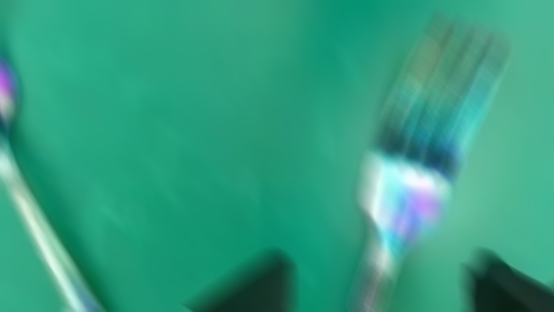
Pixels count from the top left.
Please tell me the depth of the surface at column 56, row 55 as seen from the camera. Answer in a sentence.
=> The surface at column 56, row 55 sits 17.1 cm from the camera.
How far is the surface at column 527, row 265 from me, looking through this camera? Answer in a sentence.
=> The camera is separated from the surface at column 527, row 265 by 15.2 cm.
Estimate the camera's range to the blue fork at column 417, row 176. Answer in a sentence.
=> The blue fork at column 417, row 176 sits 15.6 cm from the camera.
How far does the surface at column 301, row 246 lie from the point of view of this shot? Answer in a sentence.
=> The range from the camera to the surface at column 301, row 246 is 15.8 cm.
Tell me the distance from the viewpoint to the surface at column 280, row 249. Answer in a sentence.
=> The camera depth at the surface at column 280, row 249 is 15.9 cm.
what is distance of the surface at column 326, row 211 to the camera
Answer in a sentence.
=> Seen from the camera, the surface at column 326, row 211 lies at a depth of 15.9 cm.
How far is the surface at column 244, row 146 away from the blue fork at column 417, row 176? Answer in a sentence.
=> The straight-line distance between the surface at column 244, row 146 and the blue fork at column 417, row 176 is 5.7 cm.
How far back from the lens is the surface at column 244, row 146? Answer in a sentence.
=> The photo places the surface at column 244, row 146 at a depth of 16.3 cm.
